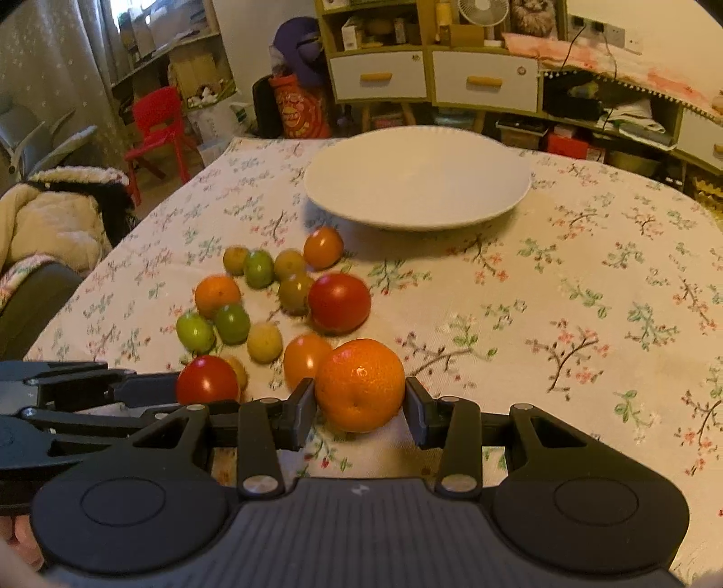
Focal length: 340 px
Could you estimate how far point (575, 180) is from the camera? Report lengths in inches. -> 12.1 inches or so.
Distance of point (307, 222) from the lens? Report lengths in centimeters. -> 32.0 centimeters, roughly.
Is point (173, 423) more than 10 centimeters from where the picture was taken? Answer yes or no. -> No
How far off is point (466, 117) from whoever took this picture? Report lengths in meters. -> Looks like 1.033 meters.
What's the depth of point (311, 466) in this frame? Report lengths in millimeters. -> Somewhere near 163 millimeters.
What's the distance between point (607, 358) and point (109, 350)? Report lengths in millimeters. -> I'd say 396 millimeters.
